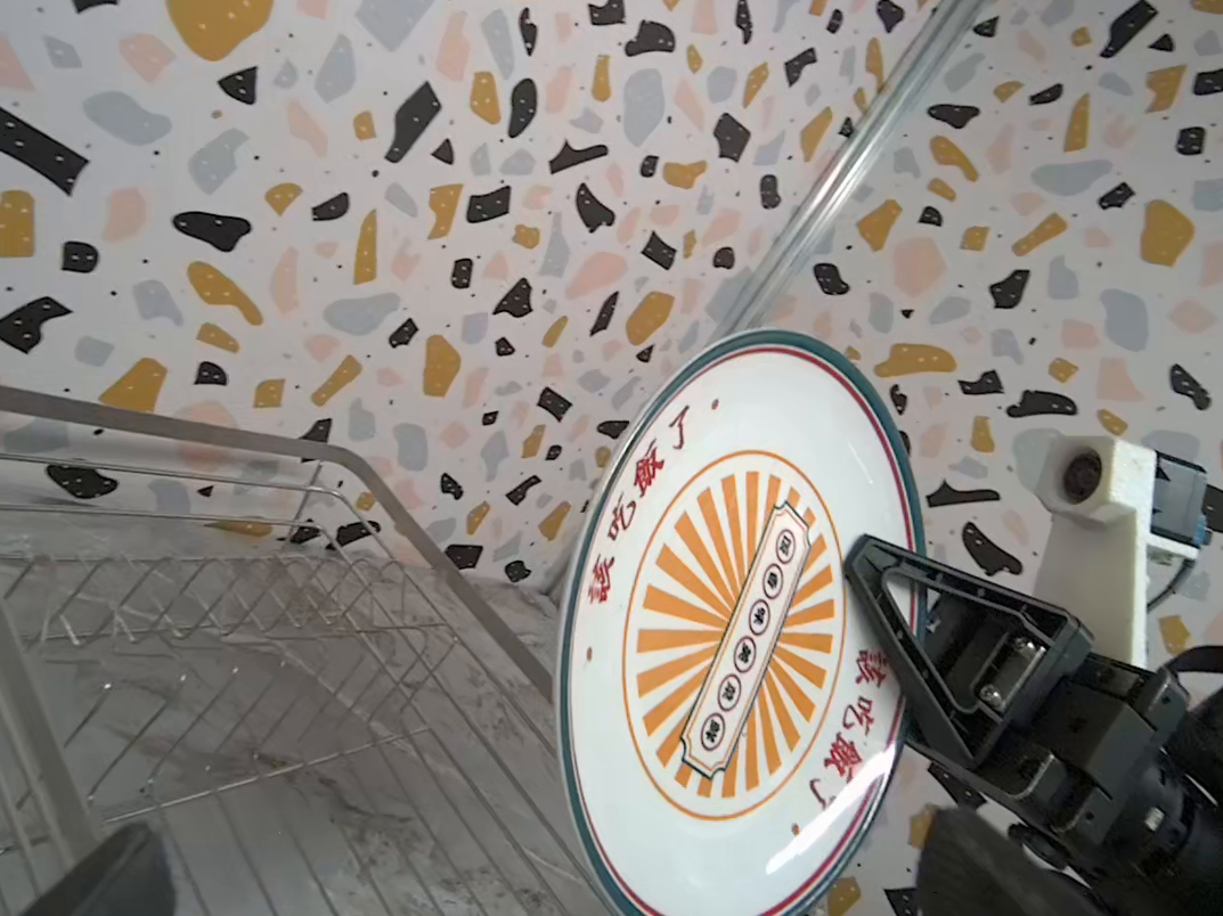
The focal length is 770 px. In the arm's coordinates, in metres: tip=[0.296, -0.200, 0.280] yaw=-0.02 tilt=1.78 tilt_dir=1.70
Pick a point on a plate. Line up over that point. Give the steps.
Plate: at (734, 646)
Where the gripper would land: below the image
Offset right in the image: about 0.080 m
Offset up in the image: about 0.150 m
Image right, in the arm's axes = (cos(yaw), sin(yaw)) = (cos(-0.02), sin(-0.02)) = (1.000, -0.020)
Image up, in the arm's axes = (-sin(yaw), cos(yaw)) = (0.020, 1.000)
Move = offset right * image right + offset up * image up = 0.080 * (1.000, -0.020) + 0.150 * (0.020, 1.000) = (0.083, 0.148) m
Target = tip + move = (0.296, -0.200) + (0.083, 0.148) = (0.379, -0.052) m
Length of the move = sqrt(0.083^2 + 0.148^2) = 0.170 m
Already lined up (within 0.02 m)? 0.170 >= 0.02, so no
